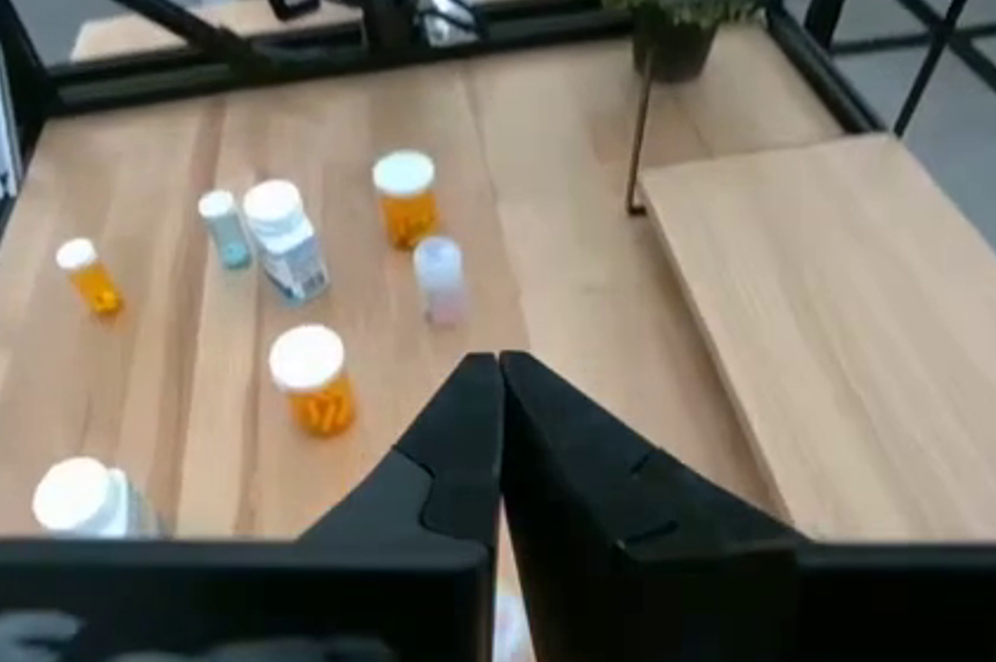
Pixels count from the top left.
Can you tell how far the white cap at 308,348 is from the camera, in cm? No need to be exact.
The depth is 46 centimeters.
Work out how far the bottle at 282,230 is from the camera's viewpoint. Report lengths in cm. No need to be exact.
It's roughly 52 centimeters from the lens.
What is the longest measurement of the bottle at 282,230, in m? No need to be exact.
around 0.09 meters
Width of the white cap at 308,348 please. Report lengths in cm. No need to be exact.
4 centimeters
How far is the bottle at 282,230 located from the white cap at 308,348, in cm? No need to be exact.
They're about 10 centimeters apart.
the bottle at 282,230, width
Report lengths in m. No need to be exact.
Approximately 0.04 meters.
